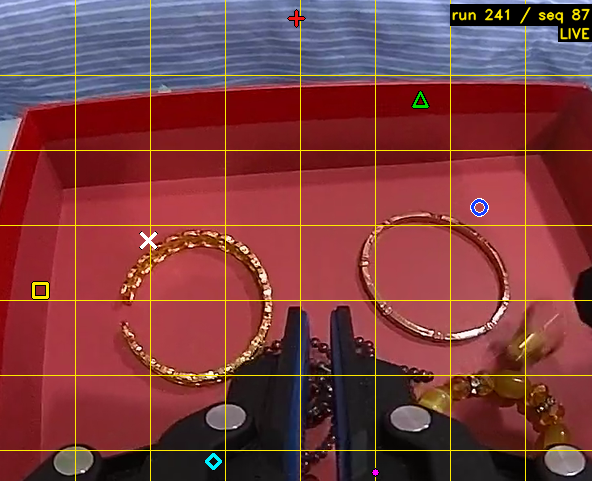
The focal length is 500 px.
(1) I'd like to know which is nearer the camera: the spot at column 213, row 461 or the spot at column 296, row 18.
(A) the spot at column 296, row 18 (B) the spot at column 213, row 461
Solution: B
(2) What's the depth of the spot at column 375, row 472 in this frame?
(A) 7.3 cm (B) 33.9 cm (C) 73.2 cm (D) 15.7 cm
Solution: A
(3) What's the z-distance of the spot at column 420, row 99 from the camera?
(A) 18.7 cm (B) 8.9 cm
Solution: A
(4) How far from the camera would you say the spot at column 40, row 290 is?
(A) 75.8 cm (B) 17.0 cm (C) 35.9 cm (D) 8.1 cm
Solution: B
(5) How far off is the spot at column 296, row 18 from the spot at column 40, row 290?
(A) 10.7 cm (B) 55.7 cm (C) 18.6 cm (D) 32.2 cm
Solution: C
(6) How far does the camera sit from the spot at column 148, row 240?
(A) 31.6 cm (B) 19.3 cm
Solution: B
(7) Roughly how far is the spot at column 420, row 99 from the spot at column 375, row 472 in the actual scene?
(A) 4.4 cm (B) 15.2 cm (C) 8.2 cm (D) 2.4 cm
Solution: B
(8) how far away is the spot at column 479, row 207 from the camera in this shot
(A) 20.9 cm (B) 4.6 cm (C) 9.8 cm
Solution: A
